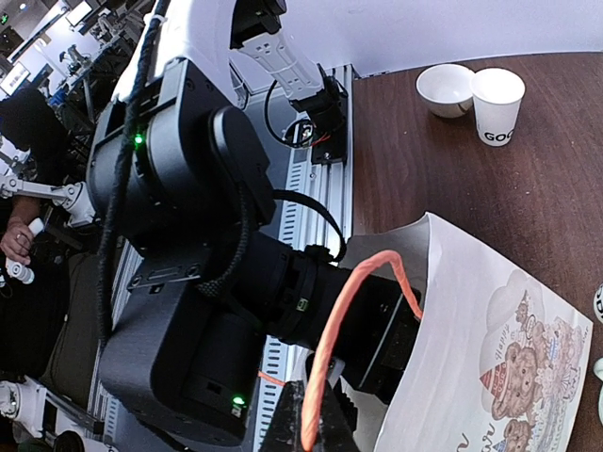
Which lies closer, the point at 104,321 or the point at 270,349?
the point at 104,321

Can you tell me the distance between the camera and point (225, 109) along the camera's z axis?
0.12 meters

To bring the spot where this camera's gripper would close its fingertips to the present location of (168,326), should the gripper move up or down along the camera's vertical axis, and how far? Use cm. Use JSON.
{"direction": "up", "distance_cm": 1.9}

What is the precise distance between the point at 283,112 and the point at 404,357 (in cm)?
66.0

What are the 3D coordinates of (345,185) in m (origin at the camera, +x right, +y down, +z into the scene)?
(0.068, -0.065, 0.549)

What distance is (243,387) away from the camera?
0.12 metres

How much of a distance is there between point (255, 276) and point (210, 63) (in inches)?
4.36

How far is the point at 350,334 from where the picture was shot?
0.560 ft

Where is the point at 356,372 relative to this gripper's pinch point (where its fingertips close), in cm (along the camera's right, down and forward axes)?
(2.6, 2.8, 7.0)

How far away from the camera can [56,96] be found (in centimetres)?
232.4

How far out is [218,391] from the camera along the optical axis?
10.6cm

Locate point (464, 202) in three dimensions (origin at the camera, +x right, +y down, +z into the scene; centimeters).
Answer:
(24.2, -3.2, 44.6)

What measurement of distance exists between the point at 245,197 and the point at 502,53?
791mm

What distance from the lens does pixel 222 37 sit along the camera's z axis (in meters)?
0.17

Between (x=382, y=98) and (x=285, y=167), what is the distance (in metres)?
0.25

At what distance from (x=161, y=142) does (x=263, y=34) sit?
28.4cm

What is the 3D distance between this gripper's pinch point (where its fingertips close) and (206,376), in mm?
42

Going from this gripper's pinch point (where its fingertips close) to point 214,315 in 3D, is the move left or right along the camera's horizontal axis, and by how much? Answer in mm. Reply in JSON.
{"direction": "left", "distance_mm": 40}

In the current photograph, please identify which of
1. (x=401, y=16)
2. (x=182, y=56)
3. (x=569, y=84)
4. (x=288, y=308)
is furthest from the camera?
(x=401, y=16)

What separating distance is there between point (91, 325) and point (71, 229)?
0.40 metres

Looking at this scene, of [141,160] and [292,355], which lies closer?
[141,160]

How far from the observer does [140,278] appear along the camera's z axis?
0.434ft

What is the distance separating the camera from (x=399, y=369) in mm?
155

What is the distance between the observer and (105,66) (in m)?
3.15

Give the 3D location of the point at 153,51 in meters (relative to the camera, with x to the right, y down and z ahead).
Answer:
(-0.081, -0.092, 0.140)

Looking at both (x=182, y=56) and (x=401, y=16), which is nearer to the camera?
(x=182, y=56)

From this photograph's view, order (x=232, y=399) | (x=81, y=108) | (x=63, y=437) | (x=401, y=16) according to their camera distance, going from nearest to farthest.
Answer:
(x=232, y=399) → (x=63, y=437) → (x=401, y=16) → (x=81, y=108)
